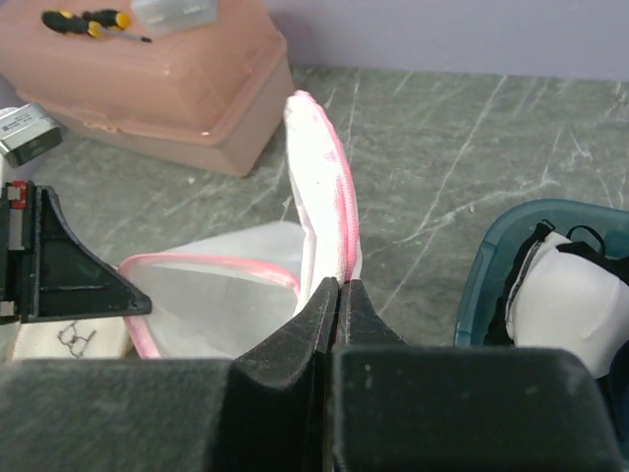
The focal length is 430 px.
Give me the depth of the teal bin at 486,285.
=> 417 mm
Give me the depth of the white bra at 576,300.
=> 365 mm
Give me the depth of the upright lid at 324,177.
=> 155 mm
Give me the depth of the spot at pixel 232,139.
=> 601 mm
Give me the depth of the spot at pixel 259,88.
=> 613 mm
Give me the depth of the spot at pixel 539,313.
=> 377 mm
